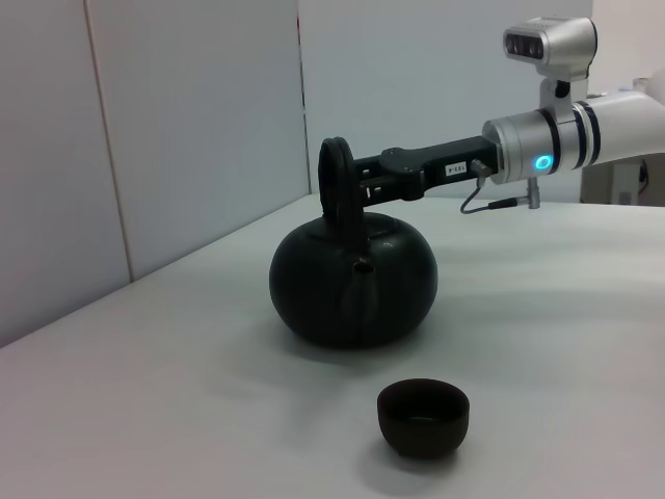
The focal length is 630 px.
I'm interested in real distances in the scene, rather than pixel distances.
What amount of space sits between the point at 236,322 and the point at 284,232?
0.275 m

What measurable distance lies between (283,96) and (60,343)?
49.9cm

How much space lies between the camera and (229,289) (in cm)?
62.6

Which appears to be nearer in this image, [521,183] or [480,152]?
[480,152]

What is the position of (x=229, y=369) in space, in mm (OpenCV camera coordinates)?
(-71, 87, 467)

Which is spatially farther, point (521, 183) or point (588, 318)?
point (521, 183)

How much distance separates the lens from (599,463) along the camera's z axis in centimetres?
33.9

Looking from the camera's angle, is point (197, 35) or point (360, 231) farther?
point (197, 35)

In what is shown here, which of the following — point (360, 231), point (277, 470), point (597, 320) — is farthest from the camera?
point (597, 320)

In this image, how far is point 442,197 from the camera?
0.921 m

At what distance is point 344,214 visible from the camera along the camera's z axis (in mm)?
443

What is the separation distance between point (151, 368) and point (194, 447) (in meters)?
0.118

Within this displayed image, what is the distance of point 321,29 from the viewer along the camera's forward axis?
36.04 inches

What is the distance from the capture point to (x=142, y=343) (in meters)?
0.521

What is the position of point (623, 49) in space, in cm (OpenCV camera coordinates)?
(107.0, -72.8, 229.4)

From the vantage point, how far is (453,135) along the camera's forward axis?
0.889 metres

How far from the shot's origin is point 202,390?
44.1 cm

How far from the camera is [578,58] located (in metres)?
0.440

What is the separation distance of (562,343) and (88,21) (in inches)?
19.58

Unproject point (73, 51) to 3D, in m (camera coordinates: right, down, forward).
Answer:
(-0.227, -0.181, 0.576)

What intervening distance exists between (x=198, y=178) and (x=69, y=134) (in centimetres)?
19.0

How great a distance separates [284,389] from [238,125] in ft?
1.520

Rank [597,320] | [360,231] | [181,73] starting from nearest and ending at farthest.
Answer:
[360,231] < [597,320] < [181,73]
